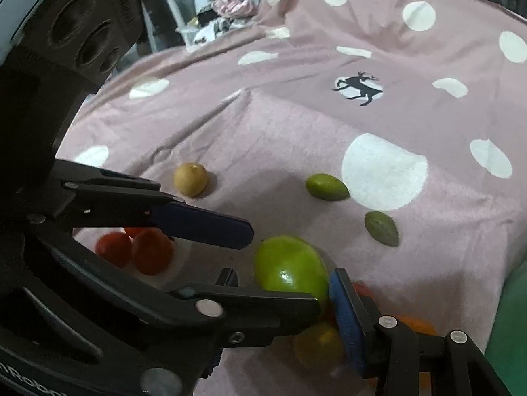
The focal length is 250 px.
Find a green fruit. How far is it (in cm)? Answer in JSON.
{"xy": [321, 186], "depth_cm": 18.6}
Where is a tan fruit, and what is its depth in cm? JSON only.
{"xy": [191, 177], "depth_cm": 18.5}
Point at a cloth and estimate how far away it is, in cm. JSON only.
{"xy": [452, 118], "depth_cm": 26.5}
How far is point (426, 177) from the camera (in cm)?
17.0
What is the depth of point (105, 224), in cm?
9.9
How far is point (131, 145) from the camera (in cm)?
24.7
